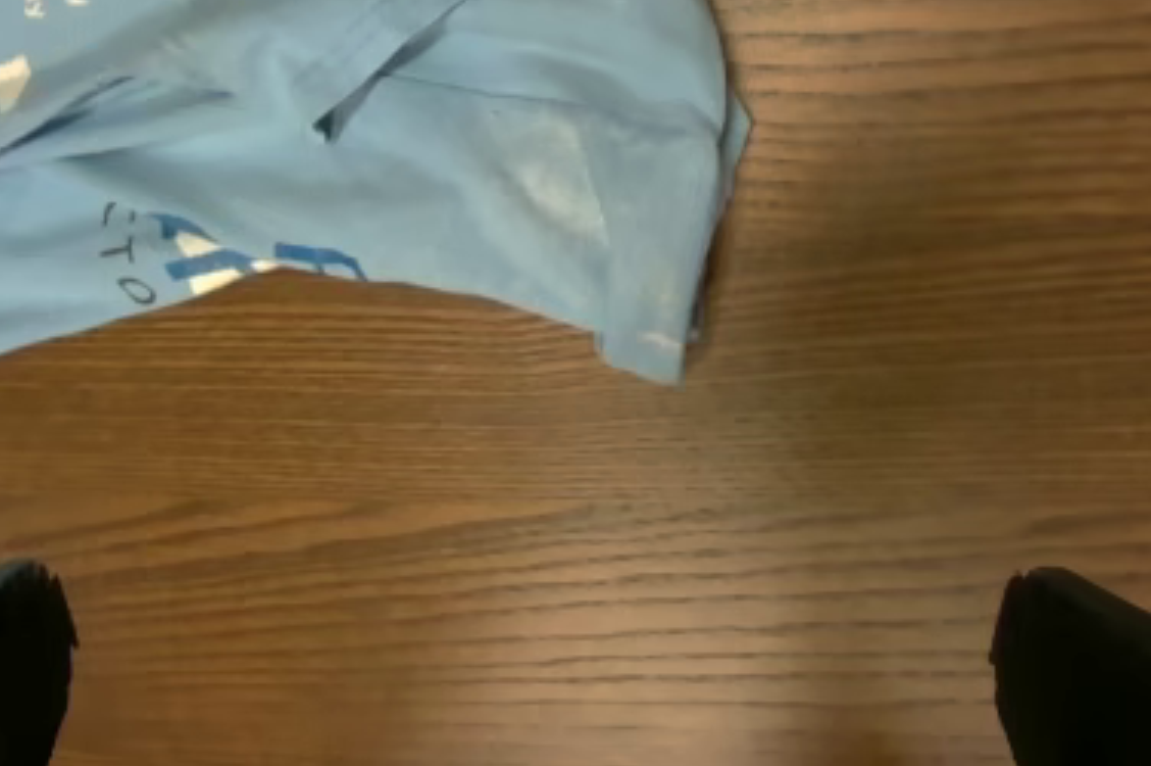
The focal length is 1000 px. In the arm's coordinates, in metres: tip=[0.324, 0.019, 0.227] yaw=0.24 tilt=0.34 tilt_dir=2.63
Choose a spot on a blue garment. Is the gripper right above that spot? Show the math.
Blue garment: pixel (420, 105)
Where the gripper would land: (718, 224)
Offset right in the picture ≈ -0.101 m
Offset up in the picture ≈ 0.036 m
Picture right, in the arm's axes = (cos(yaw), sin(yaw)) = (cos(0.24), sin(0.24)) = (0.971, 0.238)
Picture up, in the arm's axes = (-sin(yaw), cos(yaw)) = (-0.238, 0.971)
Move = offset right · picture right + offset up · picture up = -0.101 · (0.971, 0.238) + 0.036 · (-0.238, 0.971) = (-0.107, 0.011) m
Target = tip + move = (0.324, 0.019) + (-0.107, 0.011) = (0.217, 0.030) m
Distance to move = √((-0.107)² + 0.011²) = 0.108 m
Lined up (within 0.02 m)? 0.108 ≥ 0.02, so no
